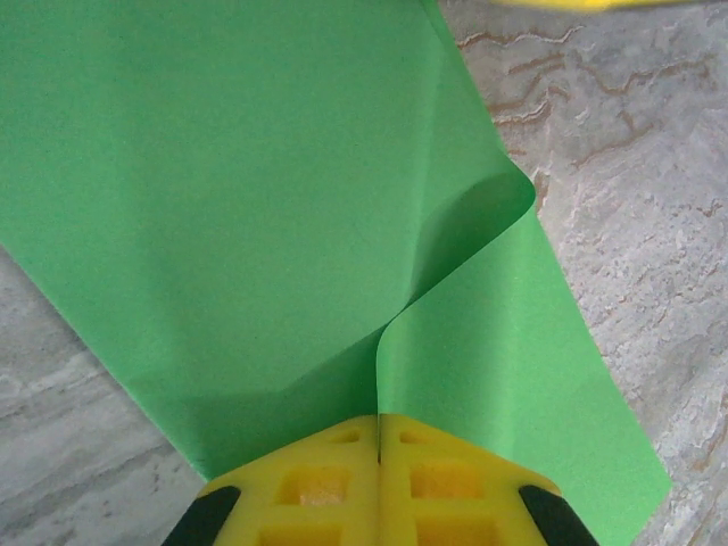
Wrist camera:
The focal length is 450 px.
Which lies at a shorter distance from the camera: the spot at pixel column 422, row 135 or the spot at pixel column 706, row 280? The closer one is the spot at pixel column 422, row 135.
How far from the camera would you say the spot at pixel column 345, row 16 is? About 9.3 cm from the camera.
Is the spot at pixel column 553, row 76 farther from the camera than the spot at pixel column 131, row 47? yes
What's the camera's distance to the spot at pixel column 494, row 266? Around 10.8 cm.
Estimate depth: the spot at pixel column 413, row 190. The spot at pixel column 413, row 190 sits about 10.0 cm away.
